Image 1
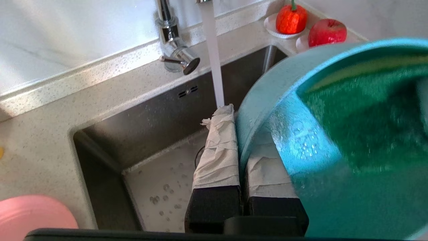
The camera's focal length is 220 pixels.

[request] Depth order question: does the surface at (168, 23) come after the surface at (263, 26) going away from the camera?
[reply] Nope
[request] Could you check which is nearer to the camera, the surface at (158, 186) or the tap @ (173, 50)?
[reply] tap @ (173, 50)
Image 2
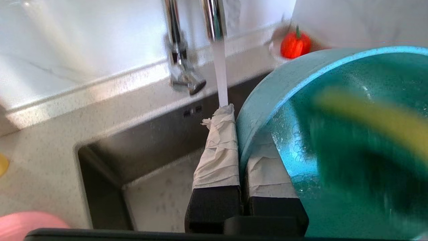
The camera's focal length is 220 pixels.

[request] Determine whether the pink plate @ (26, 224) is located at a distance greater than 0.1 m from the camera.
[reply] Yep
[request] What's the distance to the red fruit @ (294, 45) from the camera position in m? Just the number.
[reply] 0.530
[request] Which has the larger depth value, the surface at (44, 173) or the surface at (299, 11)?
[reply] surface at (299, 11)
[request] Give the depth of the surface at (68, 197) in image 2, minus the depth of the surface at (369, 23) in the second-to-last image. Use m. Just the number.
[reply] -0.087
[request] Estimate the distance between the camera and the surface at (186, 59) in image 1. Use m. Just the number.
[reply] 0.407
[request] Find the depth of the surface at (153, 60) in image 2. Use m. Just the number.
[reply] 0.489
